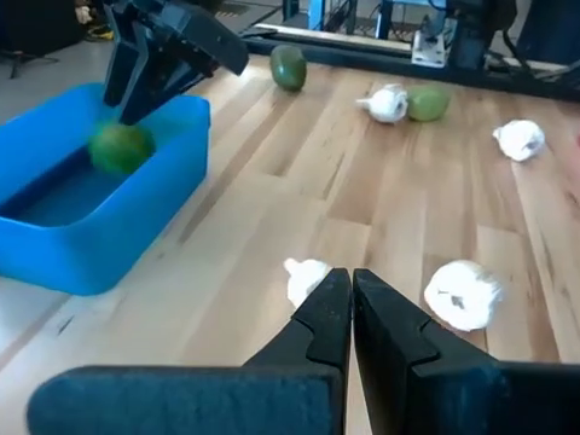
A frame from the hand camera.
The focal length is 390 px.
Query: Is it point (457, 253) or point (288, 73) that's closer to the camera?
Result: Point (457, 253).
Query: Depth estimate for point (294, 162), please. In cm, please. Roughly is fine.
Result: 40 centimetres.
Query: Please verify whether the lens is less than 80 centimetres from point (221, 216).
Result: Yes.
